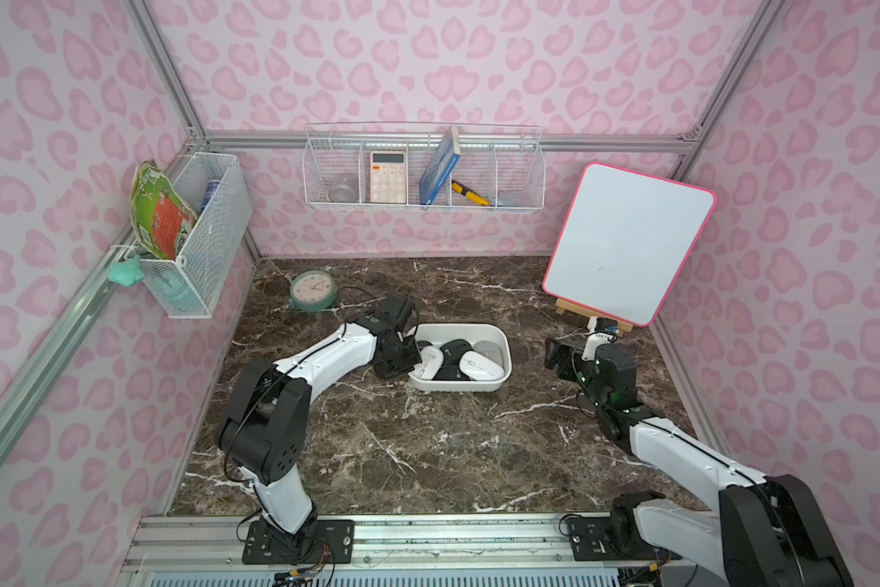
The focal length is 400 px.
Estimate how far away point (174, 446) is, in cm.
88.5
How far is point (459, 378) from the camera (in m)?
0.926
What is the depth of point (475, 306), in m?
1.113
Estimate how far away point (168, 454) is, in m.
0.864
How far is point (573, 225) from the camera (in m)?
0.977
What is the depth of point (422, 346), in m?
0.978
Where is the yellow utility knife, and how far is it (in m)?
(469, 194), 0.988 m
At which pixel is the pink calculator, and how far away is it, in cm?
(387, 167), 96.2 cm
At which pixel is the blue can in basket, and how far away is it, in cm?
(211, 185), 89.5 cm
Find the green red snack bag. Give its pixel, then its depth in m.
(162, 219), 0.764 m
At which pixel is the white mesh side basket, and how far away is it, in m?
(192, 285), 0.744 m
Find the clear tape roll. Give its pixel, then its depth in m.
(339, 193), 0.996 m
